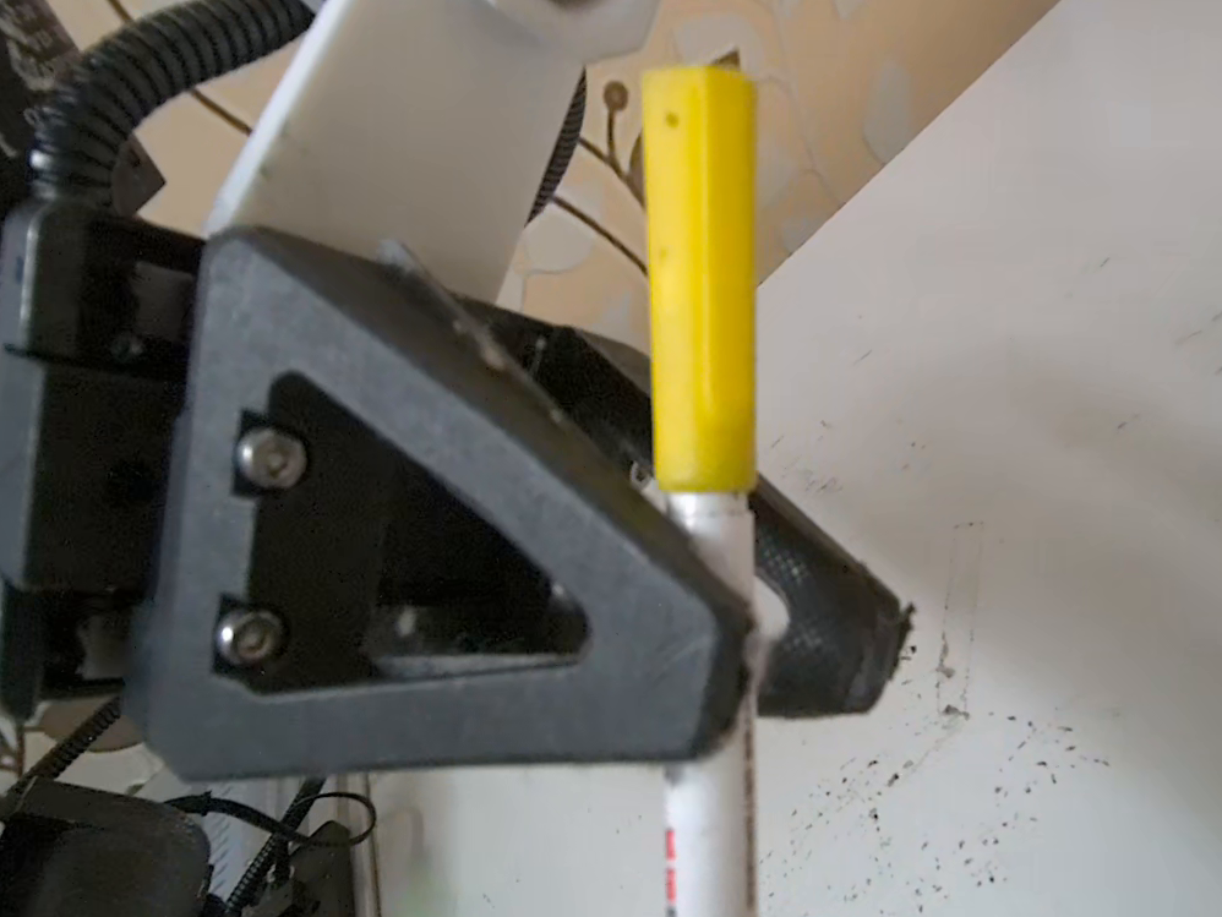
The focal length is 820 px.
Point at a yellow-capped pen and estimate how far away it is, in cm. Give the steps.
Pixel: (693, 101)
Endpoints: (649, 280), (755, 279)
Size in the image = sqrt((755 - 649)**2 + (280 - 279)**2) = 106 px
Real size ~ 1.0 cm
Depth = focal length * real size / size in the image = 820 * 1.0 / 106 = 7.7 cm
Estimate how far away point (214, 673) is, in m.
0.103
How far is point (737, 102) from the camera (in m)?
0.078
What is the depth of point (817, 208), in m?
0.651
